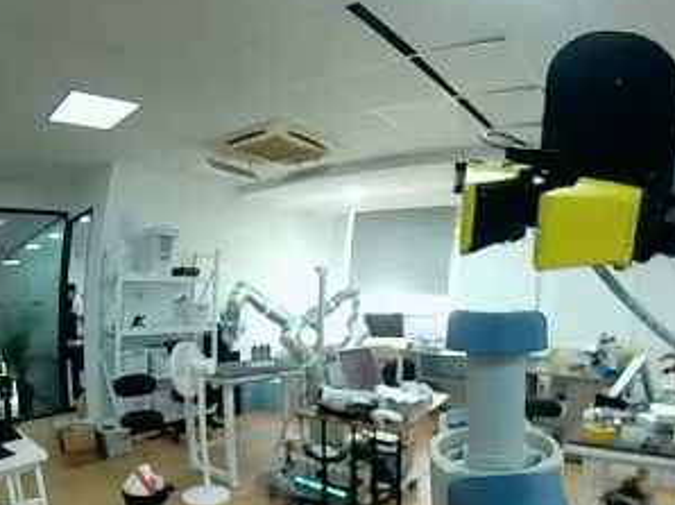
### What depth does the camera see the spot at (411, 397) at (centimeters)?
Maybe 216.3 cm.

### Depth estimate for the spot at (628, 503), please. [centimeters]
I'd say 184.0 cm.

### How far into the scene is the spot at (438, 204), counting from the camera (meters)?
6.016 m or so.

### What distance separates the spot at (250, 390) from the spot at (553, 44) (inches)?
Straight line: 179.9 in.

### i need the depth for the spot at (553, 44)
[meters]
Estimated at 2.193 m.

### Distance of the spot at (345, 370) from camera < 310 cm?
yes

